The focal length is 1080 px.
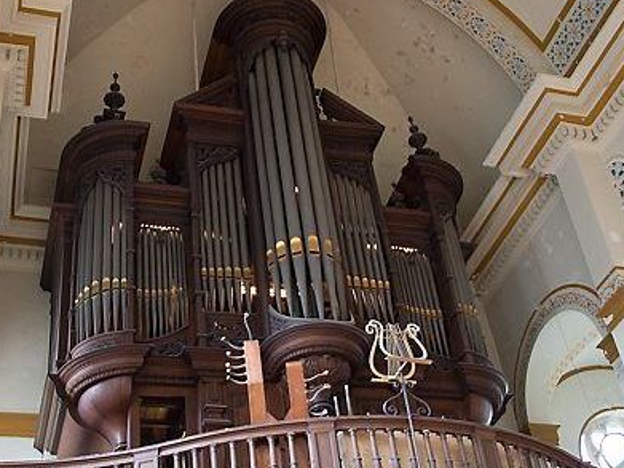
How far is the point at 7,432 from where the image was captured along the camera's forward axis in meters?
9.30

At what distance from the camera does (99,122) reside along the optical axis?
31.8 feet

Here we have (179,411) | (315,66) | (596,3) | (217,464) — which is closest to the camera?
(217,464)

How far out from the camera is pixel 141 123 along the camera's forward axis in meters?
9.54

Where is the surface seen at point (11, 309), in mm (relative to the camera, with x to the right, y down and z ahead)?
(-2813, 703, 10028)

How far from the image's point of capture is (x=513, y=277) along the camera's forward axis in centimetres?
1115

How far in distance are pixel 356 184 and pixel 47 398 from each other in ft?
11.2

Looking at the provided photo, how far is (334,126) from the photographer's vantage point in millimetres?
10300

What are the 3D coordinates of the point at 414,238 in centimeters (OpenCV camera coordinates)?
(97, 5, 1021)

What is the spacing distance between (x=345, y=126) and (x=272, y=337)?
3006mm

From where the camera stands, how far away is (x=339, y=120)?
10.6m

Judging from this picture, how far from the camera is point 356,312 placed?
8.70 meters

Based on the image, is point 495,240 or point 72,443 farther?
point 495,240

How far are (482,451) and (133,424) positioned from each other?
2628 mm

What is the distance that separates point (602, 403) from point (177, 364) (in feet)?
21.2

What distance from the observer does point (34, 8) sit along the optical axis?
8.87 metres

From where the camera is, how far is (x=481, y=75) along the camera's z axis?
37.3 ft

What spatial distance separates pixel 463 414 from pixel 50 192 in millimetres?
4676

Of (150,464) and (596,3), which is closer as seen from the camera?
(150,464)

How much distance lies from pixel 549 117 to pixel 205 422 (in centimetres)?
431

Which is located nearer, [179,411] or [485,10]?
[179,411]

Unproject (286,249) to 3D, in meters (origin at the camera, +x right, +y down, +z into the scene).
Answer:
(-0.21, 0.13, 8.66)

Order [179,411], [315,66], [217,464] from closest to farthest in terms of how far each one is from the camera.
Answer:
[217,464], [179,411], [315,66]
